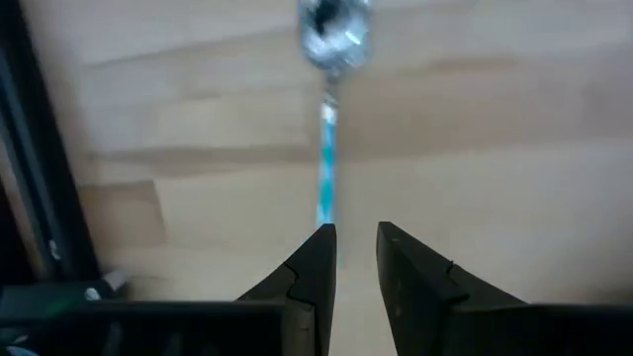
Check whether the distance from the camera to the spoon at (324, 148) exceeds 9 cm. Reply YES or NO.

YES

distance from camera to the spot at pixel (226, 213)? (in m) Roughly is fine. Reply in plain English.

The spot at pixel (226, 213) appears at a camera distance of 0.21 m.

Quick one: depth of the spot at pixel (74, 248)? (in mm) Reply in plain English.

The spot at pixel (74, 248) appears at a camera distance of 213 mm.

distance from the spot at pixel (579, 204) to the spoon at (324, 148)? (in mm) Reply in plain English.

The vector from the spot at pixel (579, 204) to the spoon at (324, 148) has a length of 158 mm.

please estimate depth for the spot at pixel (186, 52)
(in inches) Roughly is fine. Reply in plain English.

Along the camera's viewing axis, the spot at pixel (186, 52) is 8 in out.

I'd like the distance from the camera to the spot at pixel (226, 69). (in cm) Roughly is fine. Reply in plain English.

The spot at pixel (226, 69) is at a depth of 19 cm.

